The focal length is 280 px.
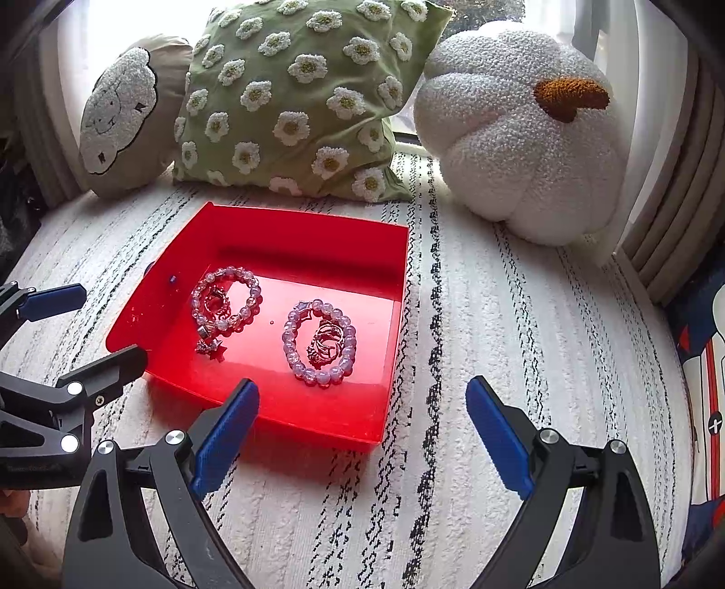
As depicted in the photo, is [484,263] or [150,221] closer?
[484,263]

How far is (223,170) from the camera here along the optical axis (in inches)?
12.68

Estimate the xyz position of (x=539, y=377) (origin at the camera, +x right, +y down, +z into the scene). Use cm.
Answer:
(16.0, 6.8, 20.5)

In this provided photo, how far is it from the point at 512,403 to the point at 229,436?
0.672ft

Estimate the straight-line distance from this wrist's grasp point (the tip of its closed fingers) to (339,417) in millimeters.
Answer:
69

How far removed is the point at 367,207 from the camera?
0.337 m

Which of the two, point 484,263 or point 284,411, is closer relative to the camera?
point 284,411

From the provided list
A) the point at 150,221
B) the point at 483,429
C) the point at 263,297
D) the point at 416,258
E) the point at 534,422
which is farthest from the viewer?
the point at 150,221

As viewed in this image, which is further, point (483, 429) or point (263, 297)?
point (263, 297)

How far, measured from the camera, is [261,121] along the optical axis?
10.95 inches

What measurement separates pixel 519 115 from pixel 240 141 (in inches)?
13.34

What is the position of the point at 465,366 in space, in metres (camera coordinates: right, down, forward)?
(0.085, 0.053, 0.211)

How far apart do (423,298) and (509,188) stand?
0.551 ft

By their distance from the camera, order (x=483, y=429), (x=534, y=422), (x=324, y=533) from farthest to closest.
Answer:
1. (x=534, y=422)
2. (x=324, y=533)
3. (x=483, y=429)

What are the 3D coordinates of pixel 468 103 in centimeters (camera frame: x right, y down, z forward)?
(12.4, -22.7, 24.4)

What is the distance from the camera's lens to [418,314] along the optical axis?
0.791ft

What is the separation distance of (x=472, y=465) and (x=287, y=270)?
23.2cm

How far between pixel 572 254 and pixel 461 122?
0.249m

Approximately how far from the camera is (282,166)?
0.307 metres

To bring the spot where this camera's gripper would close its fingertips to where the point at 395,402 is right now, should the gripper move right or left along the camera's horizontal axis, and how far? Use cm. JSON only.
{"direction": "right", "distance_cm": 2.4}

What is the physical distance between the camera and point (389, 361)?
8.23 inches

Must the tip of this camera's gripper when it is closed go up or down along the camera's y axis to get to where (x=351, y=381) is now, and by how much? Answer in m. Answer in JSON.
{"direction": "down", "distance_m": 0.022}

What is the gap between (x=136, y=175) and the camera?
1.132ft

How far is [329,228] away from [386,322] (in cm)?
9.7

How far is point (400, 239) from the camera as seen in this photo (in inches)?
9.35

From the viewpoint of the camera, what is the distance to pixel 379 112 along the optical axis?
28.6 cm

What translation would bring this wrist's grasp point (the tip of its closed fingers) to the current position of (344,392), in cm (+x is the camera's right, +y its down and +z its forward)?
(-1.3, 2.9, 6.3)
